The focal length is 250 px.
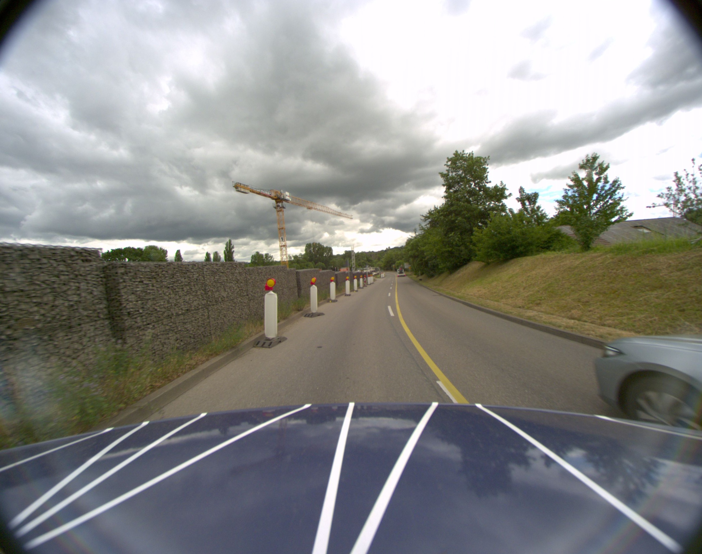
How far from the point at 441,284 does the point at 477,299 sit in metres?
14.0

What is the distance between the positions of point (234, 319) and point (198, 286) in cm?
165

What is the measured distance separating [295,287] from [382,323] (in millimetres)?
6277

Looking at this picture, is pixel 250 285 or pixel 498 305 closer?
pixel 250 285

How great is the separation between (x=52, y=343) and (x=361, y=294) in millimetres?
19506

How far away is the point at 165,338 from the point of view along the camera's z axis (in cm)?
448

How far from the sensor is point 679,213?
6.86 metres

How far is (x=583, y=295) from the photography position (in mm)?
8420

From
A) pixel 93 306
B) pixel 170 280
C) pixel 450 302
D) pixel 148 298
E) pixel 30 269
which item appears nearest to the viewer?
pixel 30 269

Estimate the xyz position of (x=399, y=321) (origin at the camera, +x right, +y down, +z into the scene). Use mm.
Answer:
(1700, 1517, 8965)

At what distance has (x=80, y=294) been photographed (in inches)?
131

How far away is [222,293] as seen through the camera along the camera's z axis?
635 cm

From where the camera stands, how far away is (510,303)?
11162mm

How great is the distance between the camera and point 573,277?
10.0 meters

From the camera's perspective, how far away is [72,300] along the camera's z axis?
3.23 m

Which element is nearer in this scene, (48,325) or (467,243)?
(48,325)

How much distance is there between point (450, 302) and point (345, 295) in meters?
9.03

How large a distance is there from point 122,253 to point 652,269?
11033 centimetres

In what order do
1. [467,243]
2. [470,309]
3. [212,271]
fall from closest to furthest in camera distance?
[212,271]
[470,309]
[467,243]

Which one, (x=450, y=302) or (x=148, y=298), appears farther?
(x=450, y=302)

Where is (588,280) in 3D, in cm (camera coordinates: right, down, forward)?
(875, 2, 915)

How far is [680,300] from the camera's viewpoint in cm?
582

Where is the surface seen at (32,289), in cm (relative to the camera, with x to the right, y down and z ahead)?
(-368, 12, 284)
